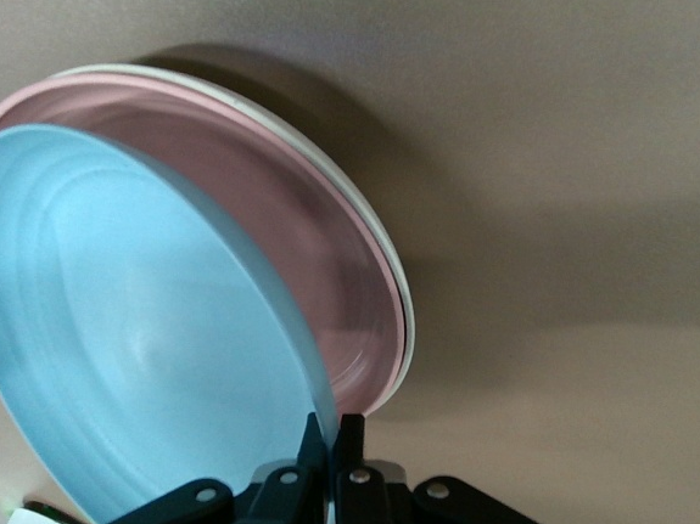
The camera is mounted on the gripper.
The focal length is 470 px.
In this picture, how far from the camera is point (423, 472)?
Answer: 287 mm.
As seen in the photo, which lies farther from the camera: the pink plate at (306, 252) or point (631, 417)?
Answer: Point (631, 417).
Which is farther out, point (535, 51) or point (672, 435)?
Answer: Point (672, 435).
